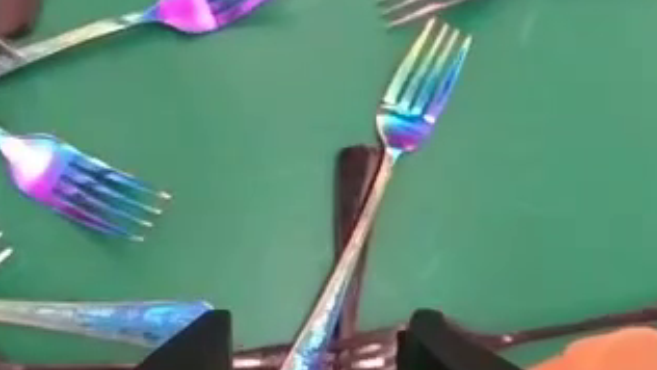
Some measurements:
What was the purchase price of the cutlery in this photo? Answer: The price of the cutlery cannot be determined from the photo.
How much distance separates the camera from the iridescent fork near (x=358, y=223), in millimetres? Tell me briefly. Answer: 270 mm.
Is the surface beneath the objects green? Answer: Yes, it is green.
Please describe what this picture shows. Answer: The picture shows several forks and other utensils, some with a shiny rainbow-coloured finish and others dark brown, scattered on a green surface, with dark gripper fingers at the bottom edge and part of an orange object in the lower right corner.
What's the depth to point (x=570, y=210), in millimetres? Answer in a sentence. Answer: The depth is 295 mm.
